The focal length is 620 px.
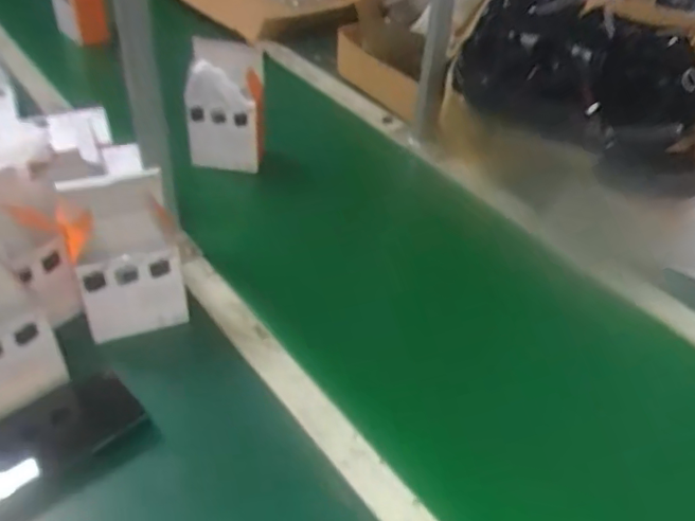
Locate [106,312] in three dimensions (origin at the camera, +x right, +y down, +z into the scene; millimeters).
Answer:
(-235, 51, 600)

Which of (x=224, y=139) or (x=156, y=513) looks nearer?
(x=156, y=513)

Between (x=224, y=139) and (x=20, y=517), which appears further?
(x=224, y=139)

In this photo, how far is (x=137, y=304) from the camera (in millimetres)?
607

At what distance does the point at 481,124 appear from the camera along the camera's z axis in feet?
2.68

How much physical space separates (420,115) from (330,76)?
17.2 cm

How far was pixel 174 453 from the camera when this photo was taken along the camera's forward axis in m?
0.55

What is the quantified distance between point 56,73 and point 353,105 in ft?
1.99

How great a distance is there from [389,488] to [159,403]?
0.742 ft

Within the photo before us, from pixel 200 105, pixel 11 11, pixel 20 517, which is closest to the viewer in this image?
pixel 20 517

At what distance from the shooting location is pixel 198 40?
778mm

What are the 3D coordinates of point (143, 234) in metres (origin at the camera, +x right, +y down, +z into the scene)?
(-0.208, -0.027, 0.629)

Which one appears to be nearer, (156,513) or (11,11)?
(156,513)

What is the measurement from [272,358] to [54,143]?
38.7 cm

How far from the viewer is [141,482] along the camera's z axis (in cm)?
53.2

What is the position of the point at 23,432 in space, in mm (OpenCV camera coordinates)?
(-318, 169, 605)

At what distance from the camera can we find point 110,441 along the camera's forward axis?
542 mm

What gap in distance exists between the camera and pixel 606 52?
2.869 feet

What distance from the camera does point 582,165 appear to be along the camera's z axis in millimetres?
783

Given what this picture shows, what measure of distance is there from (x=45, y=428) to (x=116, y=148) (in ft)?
1.08

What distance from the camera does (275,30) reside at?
114.8 cm

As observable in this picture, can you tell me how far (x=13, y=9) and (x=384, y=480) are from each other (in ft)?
3.71

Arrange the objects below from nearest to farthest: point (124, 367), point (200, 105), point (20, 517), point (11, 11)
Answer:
point (20, 517)
point (124, 367)
point (200, 105)
point (11, 11)
